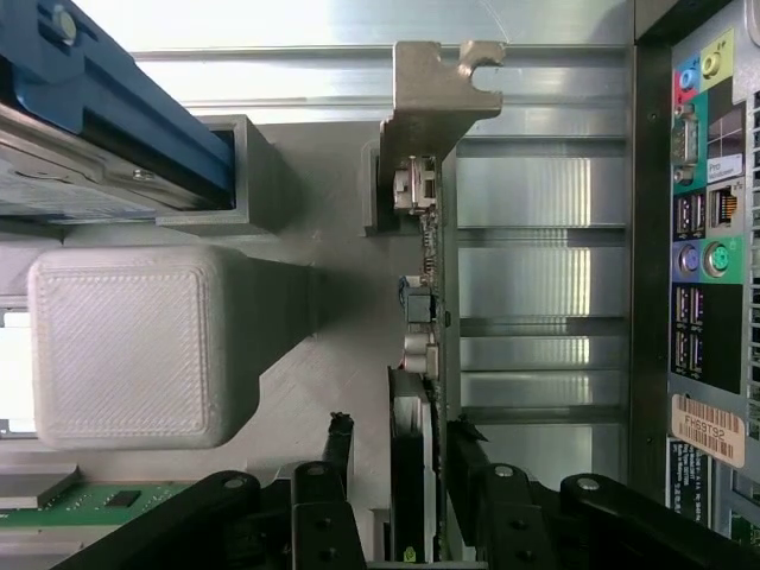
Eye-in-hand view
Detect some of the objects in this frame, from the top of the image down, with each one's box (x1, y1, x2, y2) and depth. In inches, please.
1. white plastic block: [28, 246, 290, 449]; 2.4 in
2. green circuit board: [0, 482, 191, 530]; 7.4 in

